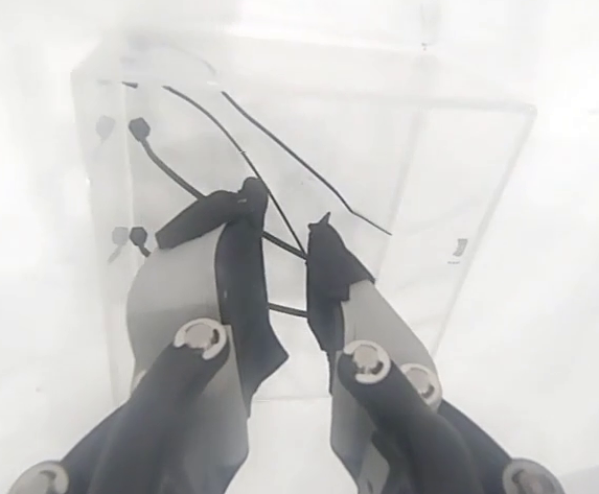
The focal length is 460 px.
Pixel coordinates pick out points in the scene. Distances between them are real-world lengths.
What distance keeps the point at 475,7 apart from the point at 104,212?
122mm

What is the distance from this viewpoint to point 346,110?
13.7 centimetres

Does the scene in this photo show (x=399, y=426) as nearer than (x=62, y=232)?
Yes

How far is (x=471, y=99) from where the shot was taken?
0.468 feet

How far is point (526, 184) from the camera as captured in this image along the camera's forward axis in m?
0.164

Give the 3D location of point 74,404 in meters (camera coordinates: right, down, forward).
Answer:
(-0.089, 0.062, 0.184)

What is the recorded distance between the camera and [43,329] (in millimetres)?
161

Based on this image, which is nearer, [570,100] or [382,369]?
[382,369]

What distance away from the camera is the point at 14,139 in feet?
0.408

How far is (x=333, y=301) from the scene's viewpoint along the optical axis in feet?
0.362

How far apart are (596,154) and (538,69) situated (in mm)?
43

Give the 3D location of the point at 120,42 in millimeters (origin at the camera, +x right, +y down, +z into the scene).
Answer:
(-45, -52, 116)

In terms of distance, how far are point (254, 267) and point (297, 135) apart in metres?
0.046

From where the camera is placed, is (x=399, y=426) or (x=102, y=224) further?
(x=102, y=224)

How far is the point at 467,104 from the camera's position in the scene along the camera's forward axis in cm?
14.3

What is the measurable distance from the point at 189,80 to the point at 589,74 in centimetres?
12.2

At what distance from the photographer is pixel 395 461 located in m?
0.075

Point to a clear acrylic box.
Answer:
(467, 166)
